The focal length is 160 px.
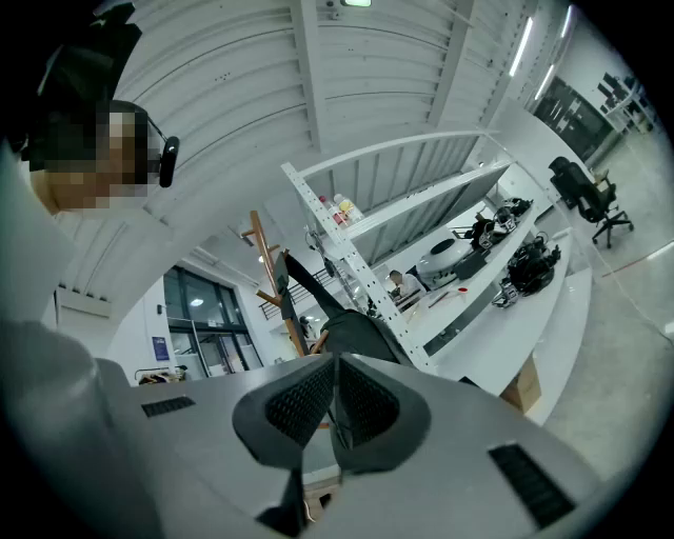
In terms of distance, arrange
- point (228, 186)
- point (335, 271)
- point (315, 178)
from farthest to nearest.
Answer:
point (228, 186)
point (335, 271)
point (315, 178)

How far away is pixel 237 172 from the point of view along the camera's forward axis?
1321 millimetres

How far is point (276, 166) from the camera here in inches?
60.36

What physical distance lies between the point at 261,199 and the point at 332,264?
1397 mm

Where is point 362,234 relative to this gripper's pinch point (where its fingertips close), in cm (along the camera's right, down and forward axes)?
(10.9, -18.7, 49.6)

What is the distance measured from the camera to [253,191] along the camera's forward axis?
1.61 metres

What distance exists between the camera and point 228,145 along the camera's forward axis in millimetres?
1062

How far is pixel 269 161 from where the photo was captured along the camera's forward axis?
1435 millimetres

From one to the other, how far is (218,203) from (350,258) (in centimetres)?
176.5

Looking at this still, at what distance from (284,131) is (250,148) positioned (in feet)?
1.26

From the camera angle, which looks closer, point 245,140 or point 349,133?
point 245,140

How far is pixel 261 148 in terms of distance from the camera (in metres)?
1.28

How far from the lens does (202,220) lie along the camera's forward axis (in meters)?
1.47

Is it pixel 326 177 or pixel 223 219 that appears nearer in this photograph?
pixel 326 177

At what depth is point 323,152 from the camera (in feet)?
5.00

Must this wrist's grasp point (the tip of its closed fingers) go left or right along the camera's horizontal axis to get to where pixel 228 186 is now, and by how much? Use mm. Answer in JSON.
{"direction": "left", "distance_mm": 1132}

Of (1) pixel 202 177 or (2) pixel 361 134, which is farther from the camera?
(2) pixel 361 134

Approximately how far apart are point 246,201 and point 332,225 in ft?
5.37

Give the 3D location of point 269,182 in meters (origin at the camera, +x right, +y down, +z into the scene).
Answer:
(-0.784, -1.003, 1.643)

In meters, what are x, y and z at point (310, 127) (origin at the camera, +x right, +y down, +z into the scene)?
(-0.276, -1.481, 1.340)

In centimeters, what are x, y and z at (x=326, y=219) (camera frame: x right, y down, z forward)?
(-3.7, -19.2, 60.3)

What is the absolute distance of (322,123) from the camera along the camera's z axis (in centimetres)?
123.6

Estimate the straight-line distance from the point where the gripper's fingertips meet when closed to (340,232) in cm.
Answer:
50.7

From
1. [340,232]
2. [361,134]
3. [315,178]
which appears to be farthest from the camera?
[361,134]

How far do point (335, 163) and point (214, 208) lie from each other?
60.84 inches

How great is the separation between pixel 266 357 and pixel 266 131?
6833 millimetres
